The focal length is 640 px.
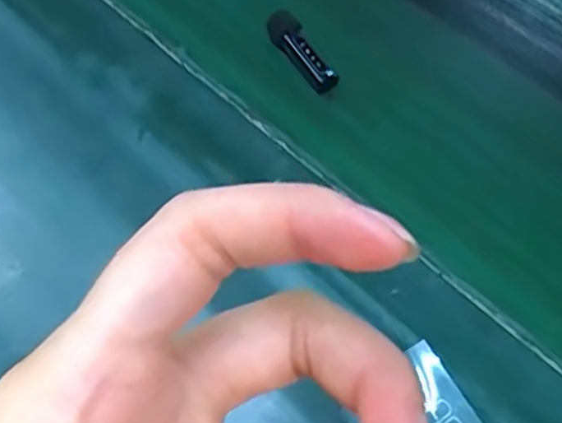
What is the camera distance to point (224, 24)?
1.281 m

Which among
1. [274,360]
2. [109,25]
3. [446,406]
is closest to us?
[274,360]

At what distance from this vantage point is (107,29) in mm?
435

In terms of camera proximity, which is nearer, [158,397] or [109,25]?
[158,397]

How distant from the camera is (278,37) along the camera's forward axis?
0.417 meters

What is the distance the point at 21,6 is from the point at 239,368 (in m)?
0.411

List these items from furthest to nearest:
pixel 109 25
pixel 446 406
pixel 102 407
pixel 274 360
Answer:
pixel 109 25, pixel 446 406, pixel 274 360, pixel 102 407

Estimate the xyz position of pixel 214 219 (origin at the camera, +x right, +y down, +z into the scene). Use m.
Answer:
(-0.011, 0.001, 0.106)

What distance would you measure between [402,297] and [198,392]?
227 mm

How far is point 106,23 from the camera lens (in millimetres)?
434

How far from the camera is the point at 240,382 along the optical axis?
12.2cm

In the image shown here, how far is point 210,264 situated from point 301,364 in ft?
0.099

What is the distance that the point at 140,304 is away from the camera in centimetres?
10.2

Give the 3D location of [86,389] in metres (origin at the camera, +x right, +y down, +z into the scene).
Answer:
(-0.029, 0.027, 0.097)

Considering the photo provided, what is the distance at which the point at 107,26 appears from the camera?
17.08 inches

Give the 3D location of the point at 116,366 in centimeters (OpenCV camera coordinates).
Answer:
(-2.6, 2.4, 9.9)

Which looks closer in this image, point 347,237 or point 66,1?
point 347,237

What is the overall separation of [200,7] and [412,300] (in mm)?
1086

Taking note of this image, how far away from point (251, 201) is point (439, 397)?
22.6 cm

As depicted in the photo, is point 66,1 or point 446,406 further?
point 66,1

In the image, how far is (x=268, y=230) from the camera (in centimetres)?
10.5

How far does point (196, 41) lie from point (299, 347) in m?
1.246

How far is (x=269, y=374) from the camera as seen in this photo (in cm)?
12.4
